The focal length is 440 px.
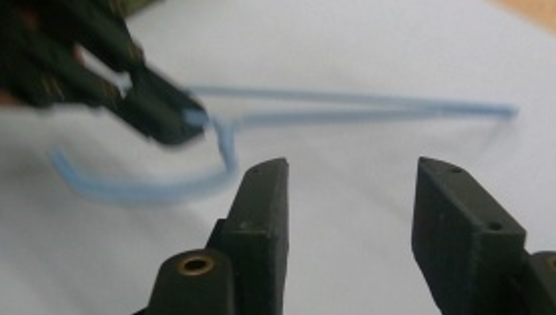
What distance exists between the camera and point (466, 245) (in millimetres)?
72

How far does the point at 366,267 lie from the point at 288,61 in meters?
0.184

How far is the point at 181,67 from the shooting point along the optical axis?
36.9 cm

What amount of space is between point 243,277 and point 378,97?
11.10 inches

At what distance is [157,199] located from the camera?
30.4 centimetres

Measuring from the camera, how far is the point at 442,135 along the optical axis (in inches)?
12.24

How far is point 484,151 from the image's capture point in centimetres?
30.0

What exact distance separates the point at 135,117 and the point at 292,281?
133 millimetres

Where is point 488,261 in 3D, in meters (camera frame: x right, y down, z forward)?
(0.035, 0.017, 0.070)

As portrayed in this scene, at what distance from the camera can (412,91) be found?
33.5 cm

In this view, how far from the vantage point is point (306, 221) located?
285 mm

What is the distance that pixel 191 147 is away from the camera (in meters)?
0.325

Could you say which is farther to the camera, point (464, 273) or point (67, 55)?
point (67, 55)

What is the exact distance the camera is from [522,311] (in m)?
0.065

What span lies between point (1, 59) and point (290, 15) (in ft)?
0.863

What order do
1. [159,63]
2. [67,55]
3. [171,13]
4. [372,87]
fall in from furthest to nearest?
[171,13], [159,63], [372,87], [67,55]

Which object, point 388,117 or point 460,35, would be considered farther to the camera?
point 460,35

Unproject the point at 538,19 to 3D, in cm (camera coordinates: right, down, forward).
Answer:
(24.0, -12.8, 38.7)

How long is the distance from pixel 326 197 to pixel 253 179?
20.2 centimetres

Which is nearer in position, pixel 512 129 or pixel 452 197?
pixel 452 197

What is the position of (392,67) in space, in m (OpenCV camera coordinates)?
(0.093, -0.073, 0.350)

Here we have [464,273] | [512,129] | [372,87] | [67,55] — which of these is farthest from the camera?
[372,87]
